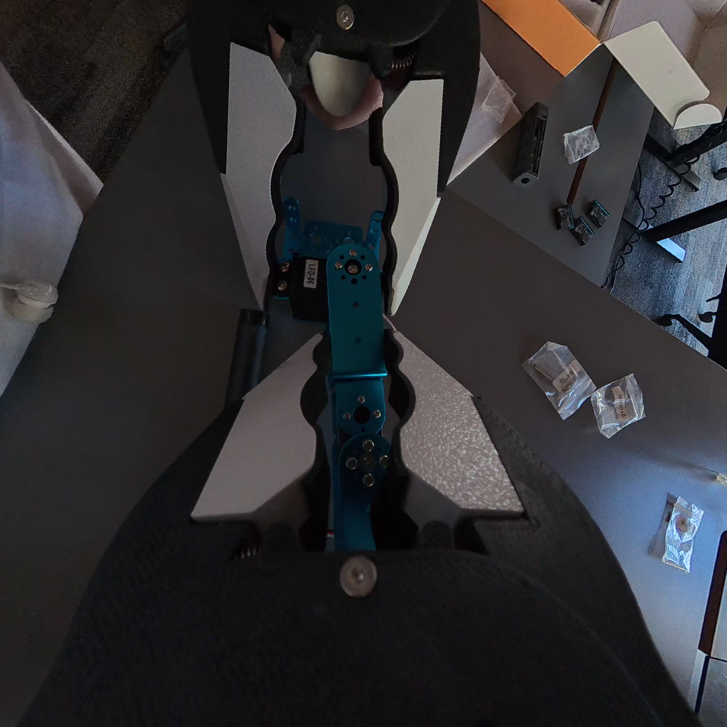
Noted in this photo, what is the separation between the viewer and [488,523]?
2.43 inches

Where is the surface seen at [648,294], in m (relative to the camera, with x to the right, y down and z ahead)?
(1.701, -0.412, 1.818)

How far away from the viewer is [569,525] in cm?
6.1

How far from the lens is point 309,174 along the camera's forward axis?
0.659ft

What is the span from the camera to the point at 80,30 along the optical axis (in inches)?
41.57

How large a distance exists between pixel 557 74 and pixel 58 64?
5.140 feet

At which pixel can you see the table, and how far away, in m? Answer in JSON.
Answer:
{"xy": [511, 314], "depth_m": 0.243}

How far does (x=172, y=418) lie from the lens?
0.568ft

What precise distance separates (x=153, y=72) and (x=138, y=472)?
1.601 m

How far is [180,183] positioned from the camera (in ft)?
0.585

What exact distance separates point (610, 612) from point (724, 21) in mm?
1440

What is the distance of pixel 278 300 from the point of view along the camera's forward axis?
0.192 meters

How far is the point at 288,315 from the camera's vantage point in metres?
0.193

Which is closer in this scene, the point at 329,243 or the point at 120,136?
the point at 329,243

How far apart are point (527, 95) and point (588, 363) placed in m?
0.784

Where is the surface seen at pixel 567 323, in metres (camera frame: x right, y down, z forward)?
(0.172, -0.034, 0.259)

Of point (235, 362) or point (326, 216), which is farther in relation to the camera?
point (326, 216)
